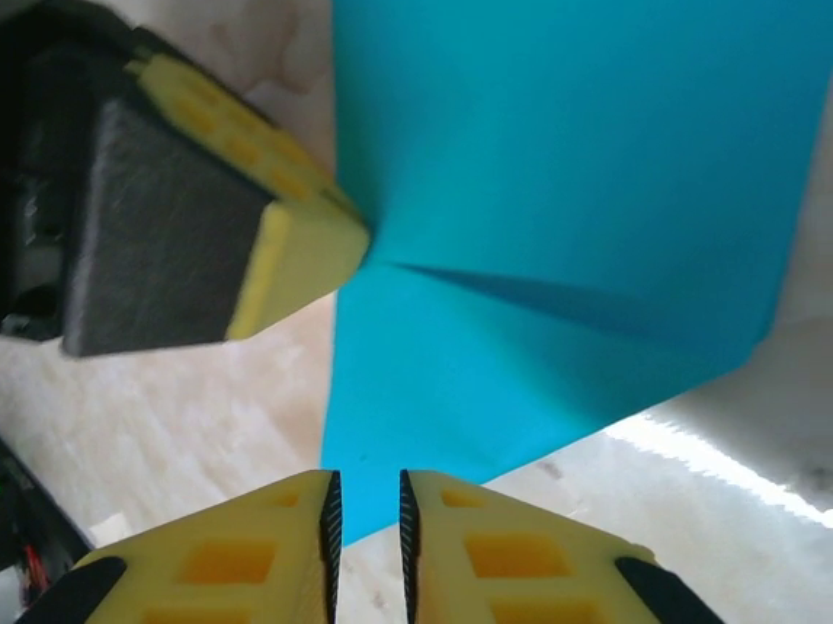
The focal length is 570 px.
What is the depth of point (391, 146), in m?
0.136
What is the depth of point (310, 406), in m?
0.176
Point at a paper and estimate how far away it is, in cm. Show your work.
Location: (557, 144)
Endpoints: (377, 234), (794, 234)
Apparent size = 794 − 377 = 417 px
Physical size ≈ 8.4 cm
Distance = focal length × physical size ÷ apparent size = 570 × 8.4 ÷ 417 = 11.5 cm
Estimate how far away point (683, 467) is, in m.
0.106
